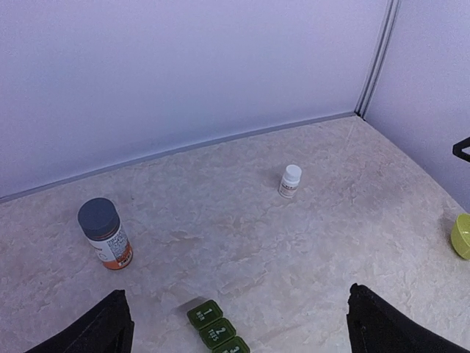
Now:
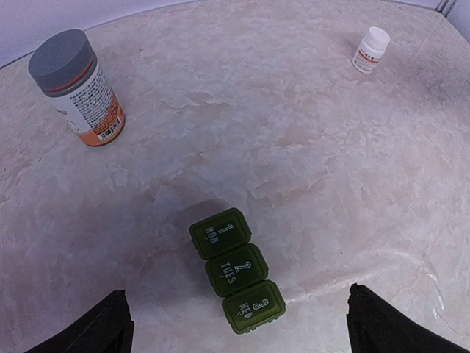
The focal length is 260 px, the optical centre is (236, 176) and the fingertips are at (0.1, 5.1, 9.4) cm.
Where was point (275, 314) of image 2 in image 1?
out of view
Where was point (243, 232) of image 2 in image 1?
[218, 312]
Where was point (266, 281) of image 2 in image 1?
[236, 337]
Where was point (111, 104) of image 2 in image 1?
[127, 243]
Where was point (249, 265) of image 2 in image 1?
[224, 329]
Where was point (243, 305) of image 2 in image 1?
[224, 351]
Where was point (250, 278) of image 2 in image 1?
[226, 336]
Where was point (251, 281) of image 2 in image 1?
[227, 338]
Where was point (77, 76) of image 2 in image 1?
[111, 230]
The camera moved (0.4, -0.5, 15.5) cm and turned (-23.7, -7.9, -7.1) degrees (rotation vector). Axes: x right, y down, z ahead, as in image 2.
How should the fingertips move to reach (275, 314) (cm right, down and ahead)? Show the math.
In image 1: out of view, so can't triangulate
Estimated depth ~ 16.3 cm
Right of the camera ~ 2.7 cm
Down from the camera ~ 9.6 cm
Offset = (right, down, depth) - fingertips = (2.7, 9.6, 16.3) - (0.1, 5.1, 9.4) = (2.6, 4.5, 6.9) cm
Is that point where the fingertips would close? no
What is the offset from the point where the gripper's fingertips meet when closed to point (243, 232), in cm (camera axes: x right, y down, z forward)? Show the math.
In image 1: (218, 312)
Lens distortion: too large to triangulate
Estimated depth ~ 18.6 cm
Right of the camera = (x - centre x) * depth / focal length = (243 - 236) * 18.6 / 260 = 0.5 cm
Down from the camera = (y - centre y) * depth / focal length = (232 - 176) * 18.6 / 260 = 4.0 cm
Offset = (right, down, depth) - fingertips = (0.5, 4.0, 18.6) - (0.1, 5.1, 9.4) = (0.4, -1.1, 9.2) cm
Is that point where the fingertips would close? no
